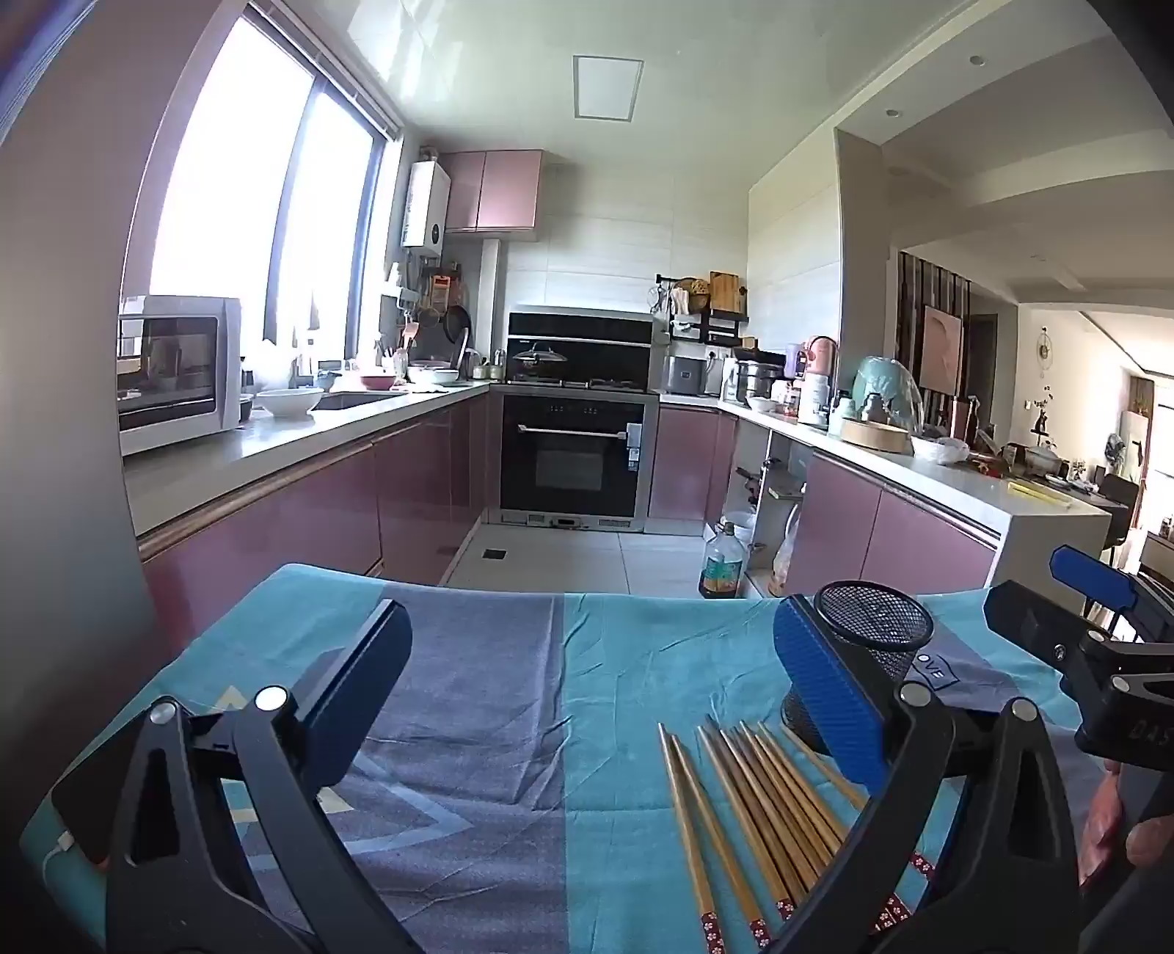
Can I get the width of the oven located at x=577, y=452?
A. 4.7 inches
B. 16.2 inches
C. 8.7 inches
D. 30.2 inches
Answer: D. 30.2 inches
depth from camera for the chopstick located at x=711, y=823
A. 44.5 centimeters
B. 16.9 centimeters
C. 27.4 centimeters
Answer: B. 16.9 centimeters
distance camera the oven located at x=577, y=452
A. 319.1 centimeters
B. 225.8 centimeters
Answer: B. 225.8 centimeters
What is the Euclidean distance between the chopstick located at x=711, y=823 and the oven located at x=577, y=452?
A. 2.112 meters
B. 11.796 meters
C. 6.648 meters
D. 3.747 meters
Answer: A. 2.112 meters
